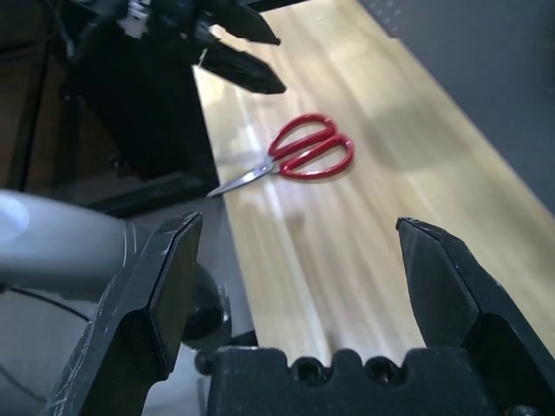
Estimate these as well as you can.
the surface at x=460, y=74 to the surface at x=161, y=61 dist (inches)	21.8
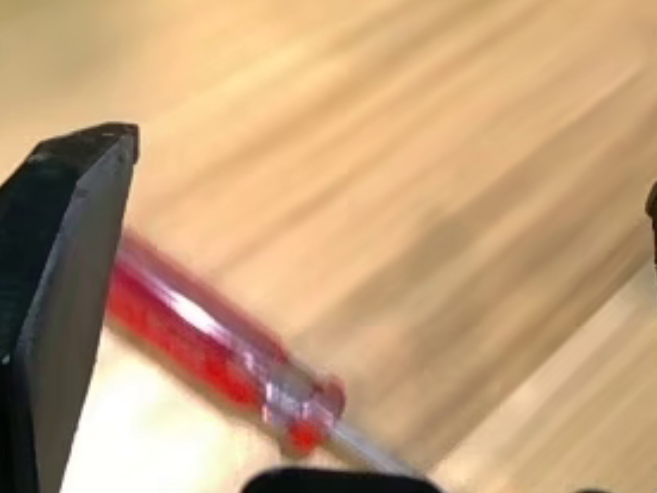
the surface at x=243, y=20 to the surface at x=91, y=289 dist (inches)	9.7
